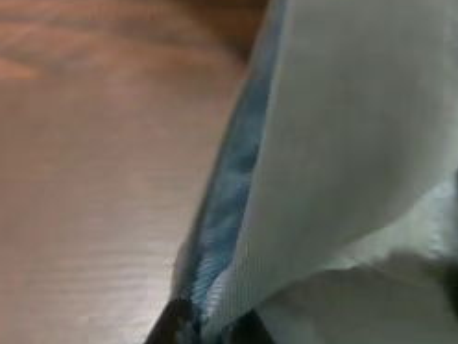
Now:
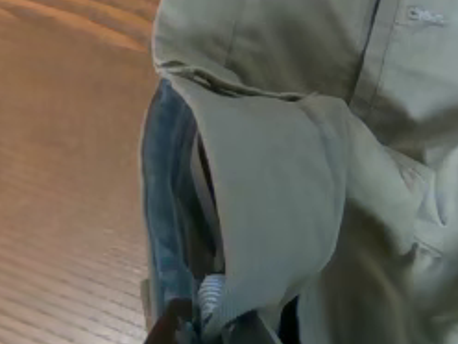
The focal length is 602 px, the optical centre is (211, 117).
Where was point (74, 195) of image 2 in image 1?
out of view
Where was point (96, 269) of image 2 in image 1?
out of view
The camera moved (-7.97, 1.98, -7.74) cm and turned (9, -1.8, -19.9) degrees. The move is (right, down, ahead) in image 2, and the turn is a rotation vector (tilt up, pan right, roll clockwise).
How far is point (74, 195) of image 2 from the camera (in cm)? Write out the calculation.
Match in image 1: out of view, so can't triangulate
Depth by eye ≈ 31.6 cm
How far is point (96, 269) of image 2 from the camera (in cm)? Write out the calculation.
Match in image 1: out of view, so can't triangulate
Depth by eye ≈ 31.0 cm
